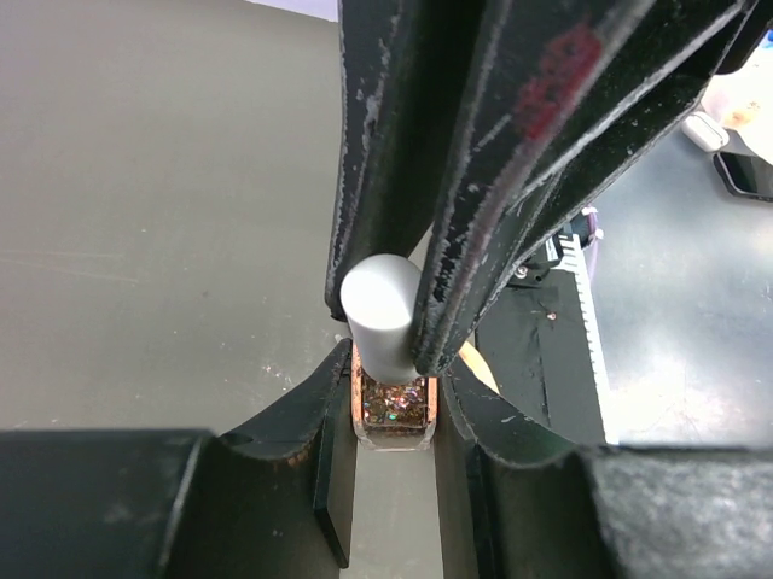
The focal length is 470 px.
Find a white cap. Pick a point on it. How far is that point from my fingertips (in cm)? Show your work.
Where the fingertips would meet: at (395, 351), depth: about 14.9 cm
White cap: at (379, 288), depth: about 8.5 cm
Forward = object depth - fingertip depth = 8.5 - 14.9 = -6.4 cm
Right of the fingertips: about -0.3 cm
Down from the fingertips: about -1.9 cm
Straight-line distance = sqrt(forward^2 + right^2 + down^2) = sqrt((-6.4)^2 + (-0.3)^2 + (-1.9)^2) = 6.7 cm
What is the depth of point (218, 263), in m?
0.409
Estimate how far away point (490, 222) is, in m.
0.067
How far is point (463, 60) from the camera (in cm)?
7.7
